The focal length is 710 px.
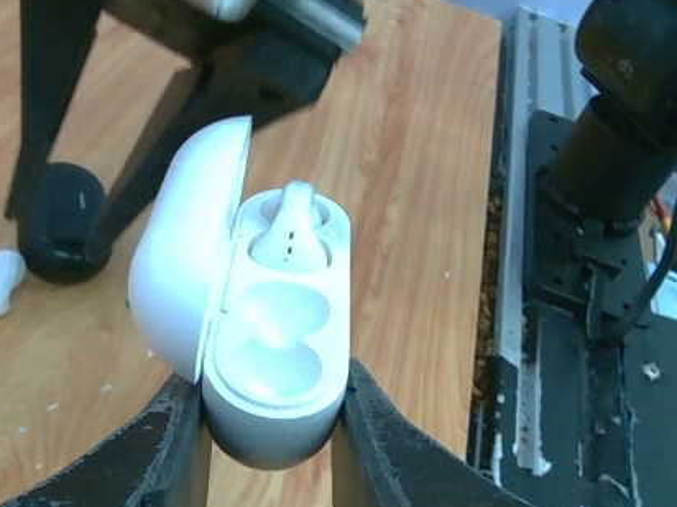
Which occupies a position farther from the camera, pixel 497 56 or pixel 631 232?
pixel 497 56

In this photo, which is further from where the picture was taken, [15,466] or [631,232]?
[631,232]

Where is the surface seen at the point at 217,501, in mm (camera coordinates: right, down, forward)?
(-43, 89, 247)

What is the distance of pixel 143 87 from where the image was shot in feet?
1.368

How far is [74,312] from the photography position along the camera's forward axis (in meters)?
0.286

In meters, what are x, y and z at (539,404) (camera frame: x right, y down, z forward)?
(0.092, 0.070, 0.331)

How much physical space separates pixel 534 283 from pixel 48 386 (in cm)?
24.9

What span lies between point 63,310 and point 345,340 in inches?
7.88

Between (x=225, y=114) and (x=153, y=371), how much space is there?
0.414ft

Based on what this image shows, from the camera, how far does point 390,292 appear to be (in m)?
0.354

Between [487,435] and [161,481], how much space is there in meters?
0.250

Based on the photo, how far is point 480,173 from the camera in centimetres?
46.2

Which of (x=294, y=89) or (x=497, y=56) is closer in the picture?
(x=294, y=89)

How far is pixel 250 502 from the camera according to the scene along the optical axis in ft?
0.822

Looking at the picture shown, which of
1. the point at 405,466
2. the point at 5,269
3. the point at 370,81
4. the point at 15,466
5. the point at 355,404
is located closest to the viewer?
the point at 405,466

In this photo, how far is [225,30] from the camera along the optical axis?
0.186 m

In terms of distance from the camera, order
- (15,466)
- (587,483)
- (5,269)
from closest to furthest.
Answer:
(15,466), (5,269), (587,483)

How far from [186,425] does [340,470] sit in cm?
3.1

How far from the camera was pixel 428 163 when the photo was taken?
45.2 cm

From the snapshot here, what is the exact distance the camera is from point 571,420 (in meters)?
0.329

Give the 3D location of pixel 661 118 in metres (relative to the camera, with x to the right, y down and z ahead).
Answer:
(0.160, -0.067, 0.370)

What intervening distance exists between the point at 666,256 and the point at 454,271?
11.1cm

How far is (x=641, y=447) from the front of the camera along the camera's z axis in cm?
32.7
